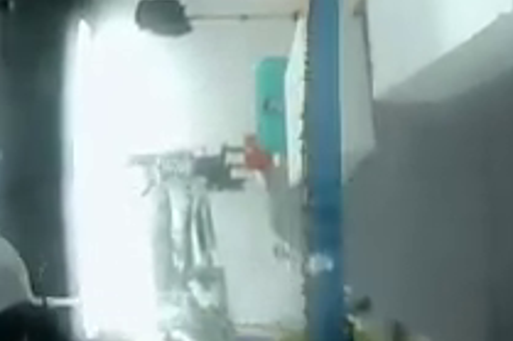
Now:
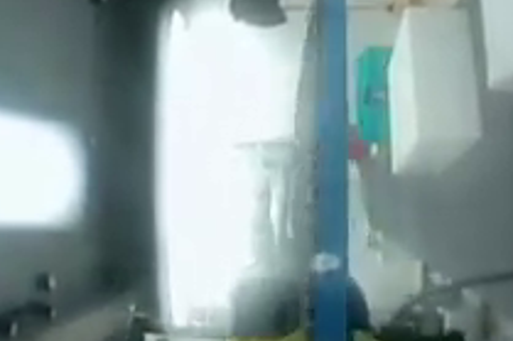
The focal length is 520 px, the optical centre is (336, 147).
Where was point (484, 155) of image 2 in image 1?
[379, 166]
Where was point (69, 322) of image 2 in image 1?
out of view
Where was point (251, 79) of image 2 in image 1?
[156, 89]
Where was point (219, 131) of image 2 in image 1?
[124, 143]
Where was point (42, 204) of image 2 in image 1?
out of view
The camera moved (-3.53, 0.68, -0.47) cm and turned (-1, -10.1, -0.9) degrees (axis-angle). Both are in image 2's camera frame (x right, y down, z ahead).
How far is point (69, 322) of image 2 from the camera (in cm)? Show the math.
Same point in image 1: out of view, so can't triangulate
Depth by eye: about 344.5 cm
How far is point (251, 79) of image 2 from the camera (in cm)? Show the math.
Same point in image 1: (156, 89)
Lens distortion: too large to triangulate
Depth by eye: about 469.3 cm
